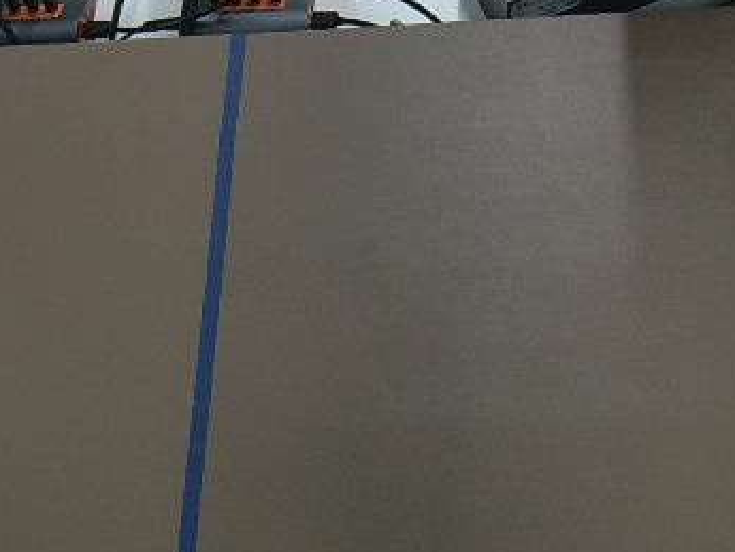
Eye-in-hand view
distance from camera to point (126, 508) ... 532 mm
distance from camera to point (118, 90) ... 619 mm
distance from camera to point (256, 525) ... 521 mm
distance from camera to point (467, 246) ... 559 mm
